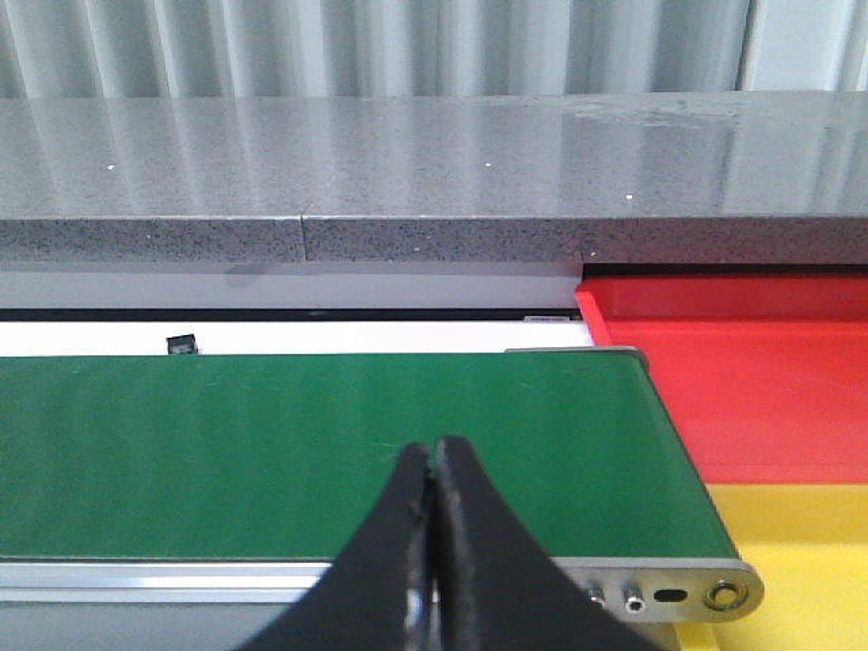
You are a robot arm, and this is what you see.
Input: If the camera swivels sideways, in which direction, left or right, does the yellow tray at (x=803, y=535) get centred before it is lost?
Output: Right.
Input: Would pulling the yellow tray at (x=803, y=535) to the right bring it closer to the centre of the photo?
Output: No.
